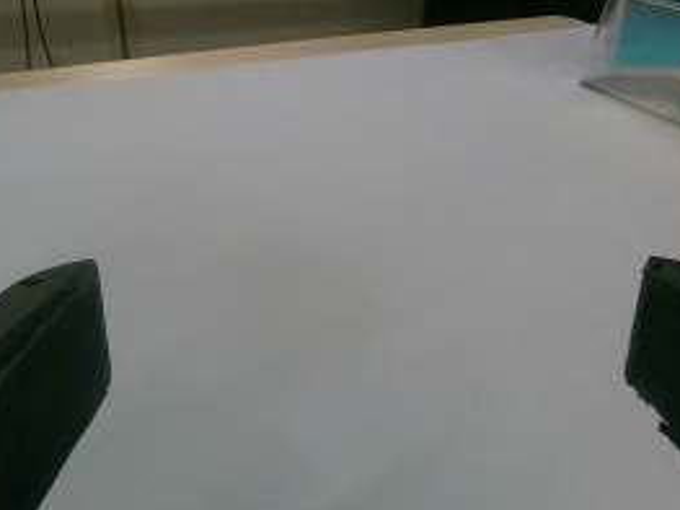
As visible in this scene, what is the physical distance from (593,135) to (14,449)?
1.265ft

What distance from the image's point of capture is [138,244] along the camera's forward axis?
24.2cm

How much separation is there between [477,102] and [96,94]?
0.259 metres

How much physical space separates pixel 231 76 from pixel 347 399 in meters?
0.281

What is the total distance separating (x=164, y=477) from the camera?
6.37 inches

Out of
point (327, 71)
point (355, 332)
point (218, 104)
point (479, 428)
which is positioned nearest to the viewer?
point (479, 428)

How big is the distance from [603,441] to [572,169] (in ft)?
0.632

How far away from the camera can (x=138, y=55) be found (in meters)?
1.449

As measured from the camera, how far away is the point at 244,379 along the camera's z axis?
192 mm

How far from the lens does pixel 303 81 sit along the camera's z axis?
0.400m

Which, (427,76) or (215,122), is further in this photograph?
(427,76)

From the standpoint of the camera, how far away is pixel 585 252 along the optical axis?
26.9cm

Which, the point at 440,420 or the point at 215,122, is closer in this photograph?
the point at 440,420

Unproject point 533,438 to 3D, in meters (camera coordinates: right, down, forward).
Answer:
(0.062, 0.059, 0.184)

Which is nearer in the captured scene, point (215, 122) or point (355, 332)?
point (355, 332)

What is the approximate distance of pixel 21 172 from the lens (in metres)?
0.277

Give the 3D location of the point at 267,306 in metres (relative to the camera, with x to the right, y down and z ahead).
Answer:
(-0.029, 0.020, 0.221)

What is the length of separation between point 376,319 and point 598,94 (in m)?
0.318

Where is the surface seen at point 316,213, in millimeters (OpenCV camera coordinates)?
(-12, -20, 274)

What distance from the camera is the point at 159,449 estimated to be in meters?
0.168

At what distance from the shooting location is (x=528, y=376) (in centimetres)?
20.5

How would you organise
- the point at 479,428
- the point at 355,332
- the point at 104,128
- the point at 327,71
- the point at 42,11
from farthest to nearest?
the point at 42,11 > the point at 327,71 > the point at 104,128 > the point at 355,332 > the point at 479,428

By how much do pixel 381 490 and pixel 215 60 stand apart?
42.2 cm
